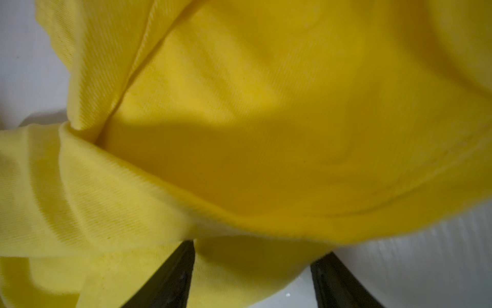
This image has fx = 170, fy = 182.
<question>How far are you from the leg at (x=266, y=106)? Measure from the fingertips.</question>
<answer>From the fingertips, the distance to the leg at (x=266, y=106) comes to 0.073 metres.</answer>
